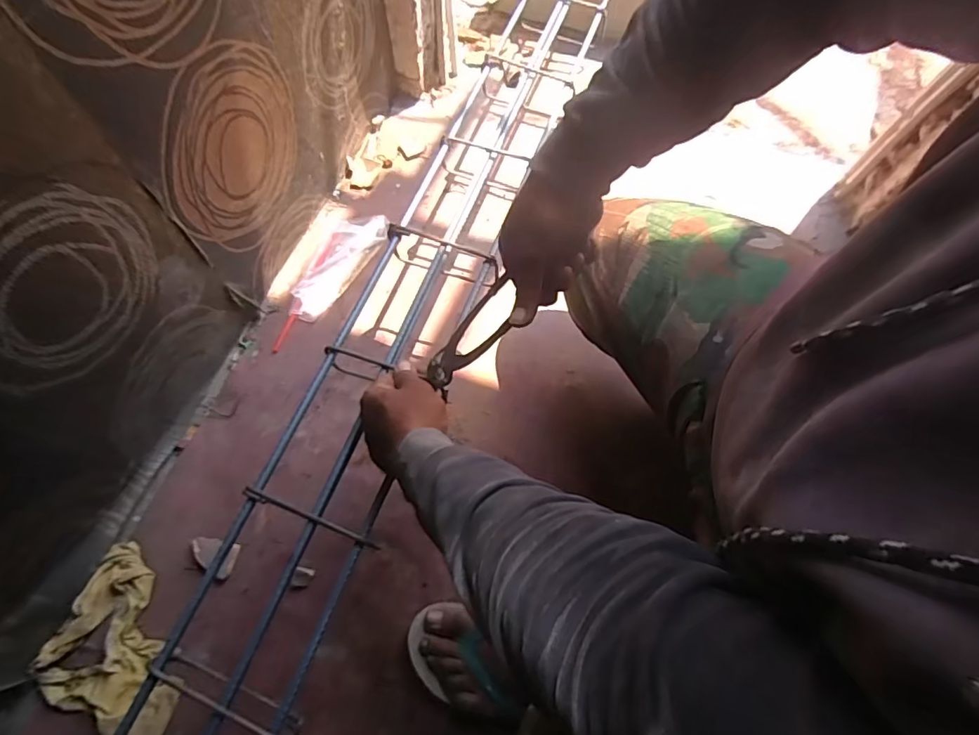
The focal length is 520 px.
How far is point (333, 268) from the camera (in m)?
0.86
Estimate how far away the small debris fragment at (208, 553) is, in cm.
69.2
